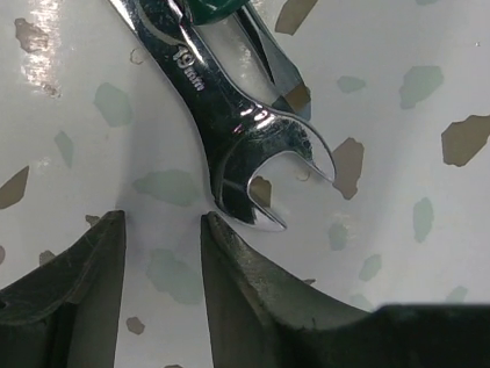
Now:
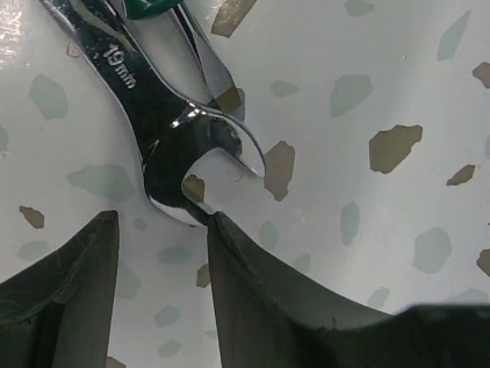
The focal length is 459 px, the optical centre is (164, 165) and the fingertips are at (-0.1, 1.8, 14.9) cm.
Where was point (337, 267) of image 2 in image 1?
[410, 266]
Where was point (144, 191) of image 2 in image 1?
[211, 195]
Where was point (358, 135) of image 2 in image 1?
[429, 127]
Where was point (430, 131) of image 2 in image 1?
out of view
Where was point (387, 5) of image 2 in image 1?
out of view
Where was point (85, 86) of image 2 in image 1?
[149, 92]
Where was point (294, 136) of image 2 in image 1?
[362, 132]
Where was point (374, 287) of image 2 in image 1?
[451, 286]
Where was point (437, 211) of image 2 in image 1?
out of view
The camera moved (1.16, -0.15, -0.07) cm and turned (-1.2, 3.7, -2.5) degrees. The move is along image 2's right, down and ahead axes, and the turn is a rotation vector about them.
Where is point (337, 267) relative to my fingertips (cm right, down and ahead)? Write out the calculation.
Same point in image 1: (410, 266)
Lens distortion: small
With the camera's turn undone = (410, 266) rotated by (1.2, -3.7, 2.5) degrees = (368, 263)
Parallax in x = 368 − 337 = 31 px
Pixels from centre = 368 − 164 = 204 px
Depth = (focal length × move right − pixels from centre × move ahead) / parallax = (459 × 1.16 − 204 × (-0.07)) / 31 = (532.44 − (-14.28)) / 31 = 546.72 / 31 = 17.6 cm
Right of the camera = (x − centre x) × depth / focal length = (337 − 164) × 17.6 / 459 = 6.6 cm
Down from the camera = (y − centre y) × depth / focal length = (267 − 165) × 17.6 / 459 = 3.9 cm
From the fingertips = (right, down, depth) − fingertips = (6.6, 3.9, 17.6) − (-0.1, 1.8, 14.9) = (6.7, 2.1, 2.7) cm
Is that point where the fingertips would close? no
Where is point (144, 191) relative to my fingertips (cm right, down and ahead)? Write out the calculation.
Same point in image 1: (211, 195)
Lens distortion: small
With the camera's turn undone = (211, 195) rotated by (1.2, -3.7, 2.5) degrees = (180, 187)
Parallax in x = 180 − 144 = 36 px
Pixels from centre = 180 − 164 = 16 px
Depth = (focal length × move right − pixels from centre × move ahead) / parallax = (459 × 1.16 − 16 × (-0.07)) / 36 = (532.44 − (-1.12)) / 36 = 533.56 / 36 = 14.8 cm
Right of the camera = (x − centre x) × depth / focal length = (144 − 164) × 14.8 / 459 = -0.6 cm
Down from the camera = (y − centre y) × depth / focal length = (191 − 165) × 14.8 / 459 = 0.8 cm
From the fingertips = (right, down, depth) − fingertips = (-0.6, 0.8, 14.8) − (-0.1, 1.8, 14.9) = (-0.5, -1.0, -0.1) cm
Is that point where the fingertips would close? maybe
